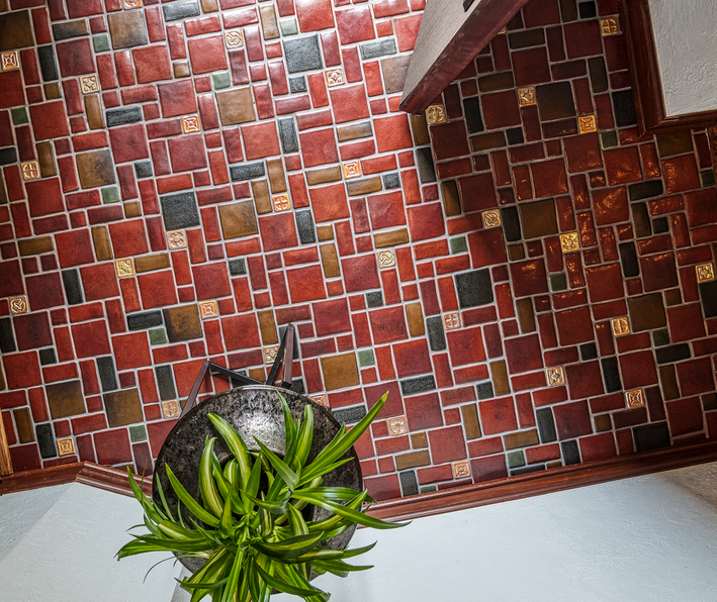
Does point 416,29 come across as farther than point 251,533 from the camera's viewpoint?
Yes

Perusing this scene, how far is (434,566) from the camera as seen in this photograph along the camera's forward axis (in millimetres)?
1914

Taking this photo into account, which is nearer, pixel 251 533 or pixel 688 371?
pixel 251 533

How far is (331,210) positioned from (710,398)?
5.72 ft

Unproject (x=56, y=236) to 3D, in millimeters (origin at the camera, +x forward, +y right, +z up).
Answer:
(2263, -1217, 259)

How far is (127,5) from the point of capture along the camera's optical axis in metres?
2.21

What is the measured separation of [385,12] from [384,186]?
27.3 inches

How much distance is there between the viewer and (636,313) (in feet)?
7.91

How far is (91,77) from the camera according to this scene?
7.30ft

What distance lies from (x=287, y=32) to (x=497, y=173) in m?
1.02

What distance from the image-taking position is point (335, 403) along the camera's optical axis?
7.77 ft

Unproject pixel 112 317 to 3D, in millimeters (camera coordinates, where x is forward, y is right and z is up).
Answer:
(2301, -997, -66)

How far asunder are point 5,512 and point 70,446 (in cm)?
35

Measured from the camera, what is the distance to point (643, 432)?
7.95ft

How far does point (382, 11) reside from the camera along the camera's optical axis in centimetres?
226

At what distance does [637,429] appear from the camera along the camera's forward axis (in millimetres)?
2424

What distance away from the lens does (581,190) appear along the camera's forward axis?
7.74 ft

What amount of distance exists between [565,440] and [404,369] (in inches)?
28.7

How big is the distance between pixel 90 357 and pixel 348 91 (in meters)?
1.50

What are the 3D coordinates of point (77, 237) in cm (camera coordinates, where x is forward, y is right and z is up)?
(227, -113, 26)

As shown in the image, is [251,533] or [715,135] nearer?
[251,533]
